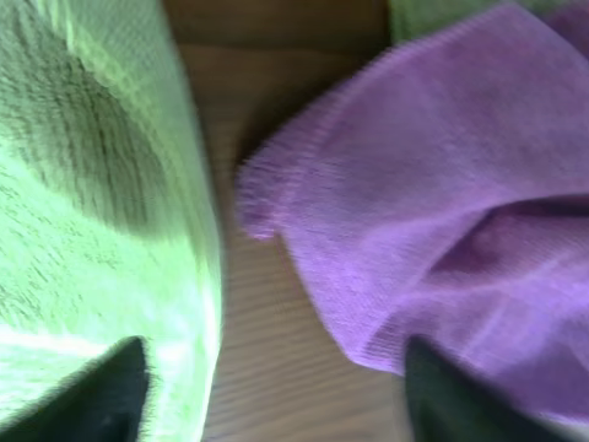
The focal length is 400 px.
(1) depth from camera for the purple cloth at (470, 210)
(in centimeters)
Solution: 16.4 cm
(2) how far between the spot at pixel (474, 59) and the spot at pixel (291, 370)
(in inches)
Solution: 5.9 in
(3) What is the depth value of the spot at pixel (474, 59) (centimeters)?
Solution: 15.1 cm
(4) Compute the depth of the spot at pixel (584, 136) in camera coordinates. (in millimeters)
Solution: 166 mm
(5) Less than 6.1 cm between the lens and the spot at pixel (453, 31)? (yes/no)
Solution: no
